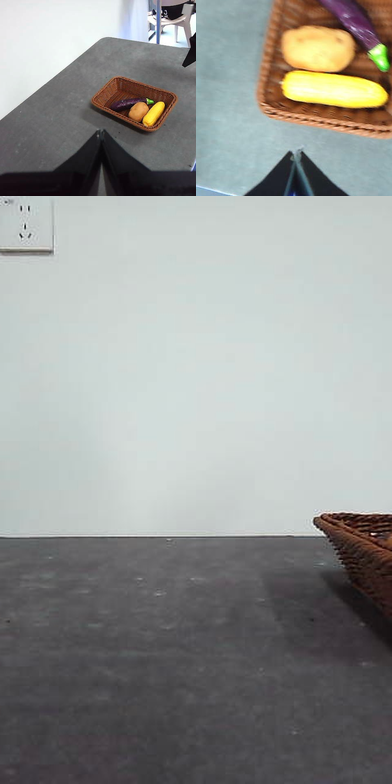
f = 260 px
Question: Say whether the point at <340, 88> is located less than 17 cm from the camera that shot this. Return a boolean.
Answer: false

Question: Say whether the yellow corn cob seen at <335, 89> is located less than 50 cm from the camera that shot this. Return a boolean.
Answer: true

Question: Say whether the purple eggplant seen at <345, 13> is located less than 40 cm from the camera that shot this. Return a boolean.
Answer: true

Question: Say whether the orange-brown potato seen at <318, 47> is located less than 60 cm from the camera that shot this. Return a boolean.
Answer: true

